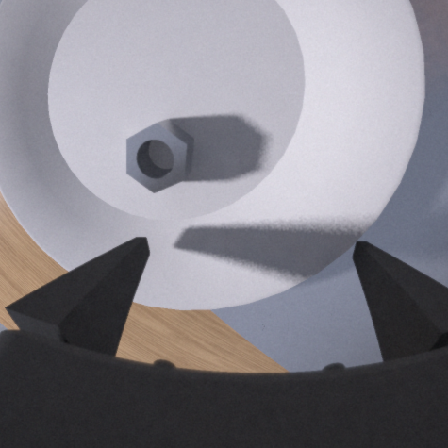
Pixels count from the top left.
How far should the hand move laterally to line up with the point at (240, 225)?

0.005 metres to the left

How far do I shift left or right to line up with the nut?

0.044 metres to the left

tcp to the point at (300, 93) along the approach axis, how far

0.011 metres

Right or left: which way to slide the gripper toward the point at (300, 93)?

right

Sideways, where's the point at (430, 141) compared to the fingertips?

0.092 metres to the right

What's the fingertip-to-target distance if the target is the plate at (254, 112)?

0.060 metres

